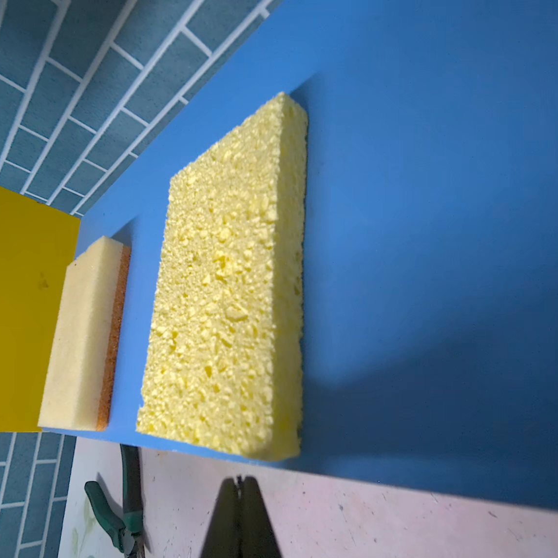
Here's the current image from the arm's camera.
Question: Identify whichever of the pale yellow sponge at x=222, y=376 and the blue board at x=498, y=344 lies farther from the camera.
Answer: the pale yellow sponge

Question: At what distance from the camera does the tan foam sponge at x=83, y=360 appear?
Answer: 7.8 inches

Question: How long is the pale yellow sponge at x=222, y=376 from one end to the other?
Answer: 4.6 inches

Question: What depth would a depth sensor at the camera report for the pliers at x=125, y=530?
Answer: 15.4 inches

